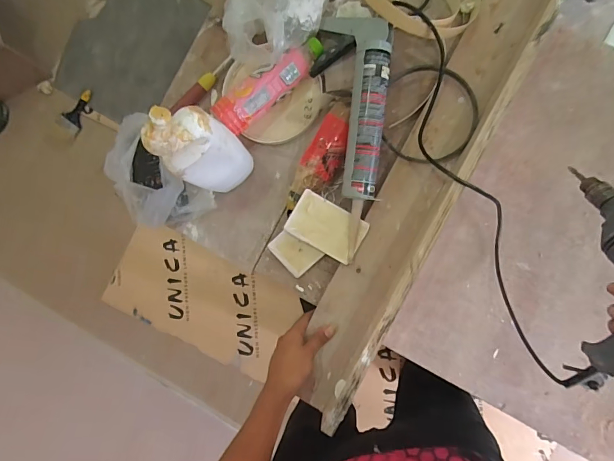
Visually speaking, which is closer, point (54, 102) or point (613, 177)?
point (613, 177)

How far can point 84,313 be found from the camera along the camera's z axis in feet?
5.33

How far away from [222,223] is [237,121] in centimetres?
18.0

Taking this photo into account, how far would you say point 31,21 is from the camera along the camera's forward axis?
5.091 feet

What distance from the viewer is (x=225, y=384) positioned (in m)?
1.47

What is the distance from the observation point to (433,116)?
0.65 m

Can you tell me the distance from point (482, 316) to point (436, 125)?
323 mm

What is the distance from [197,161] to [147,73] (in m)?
1.15

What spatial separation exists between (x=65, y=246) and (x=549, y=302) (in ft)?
5.64

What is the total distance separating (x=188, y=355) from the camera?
4.815 feet

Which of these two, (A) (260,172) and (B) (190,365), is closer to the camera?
(A) (260,172)

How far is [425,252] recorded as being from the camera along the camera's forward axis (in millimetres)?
570

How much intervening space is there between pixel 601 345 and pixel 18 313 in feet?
5.38

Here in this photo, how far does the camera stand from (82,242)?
1.65 metres

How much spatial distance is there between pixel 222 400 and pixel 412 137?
124.8cm

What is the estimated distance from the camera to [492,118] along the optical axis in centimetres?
57.0

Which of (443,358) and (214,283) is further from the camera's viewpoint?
(214,283)

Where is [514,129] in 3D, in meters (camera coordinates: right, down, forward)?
(0.342, -0.166, 0.646)

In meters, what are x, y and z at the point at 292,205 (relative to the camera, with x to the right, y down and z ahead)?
(-0.025, -0.042, 0.656)

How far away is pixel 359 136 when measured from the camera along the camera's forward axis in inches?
23.58

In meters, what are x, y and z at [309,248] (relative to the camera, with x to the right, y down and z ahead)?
(0.004, 0.031, 0.671)
